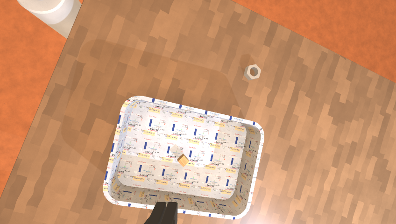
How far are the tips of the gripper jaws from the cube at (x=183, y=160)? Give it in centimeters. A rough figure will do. 24 cm
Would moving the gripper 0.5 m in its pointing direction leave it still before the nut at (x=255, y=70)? No
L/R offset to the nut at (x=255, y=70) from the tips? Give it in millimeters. 158 mm right
